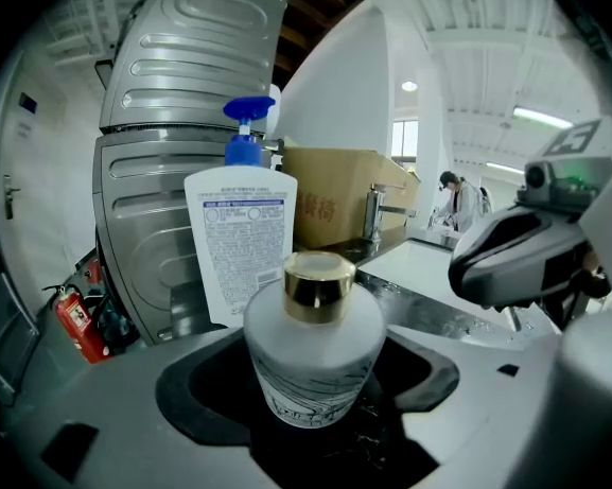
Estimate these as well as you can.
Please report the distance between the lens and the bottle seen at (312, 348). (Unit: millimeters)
60 mm
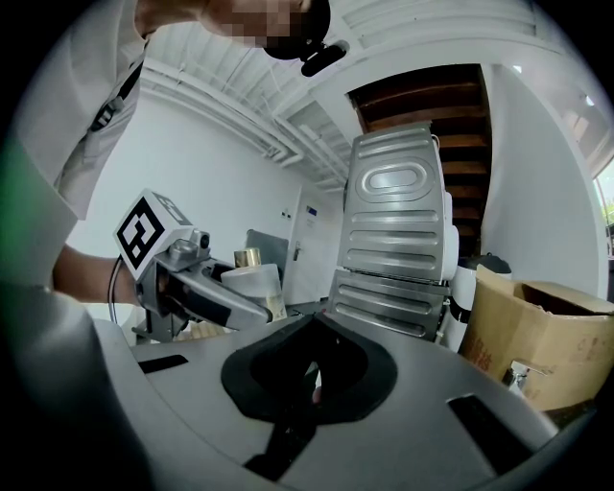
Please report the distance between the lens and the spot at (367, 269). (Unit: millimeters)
609 mm
